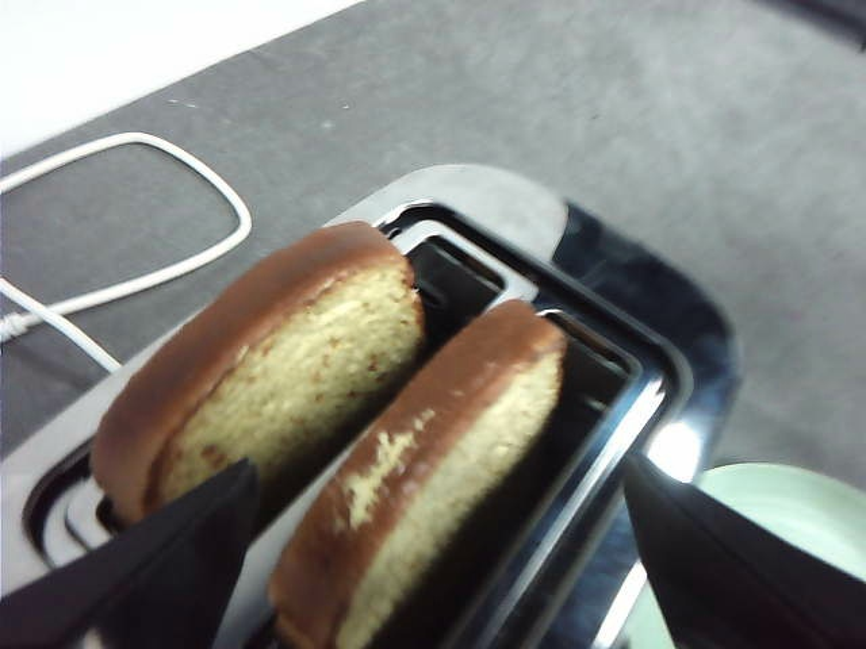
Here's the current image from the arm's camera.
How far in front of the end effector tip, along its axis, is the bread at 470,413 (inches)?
0.8 in or so.
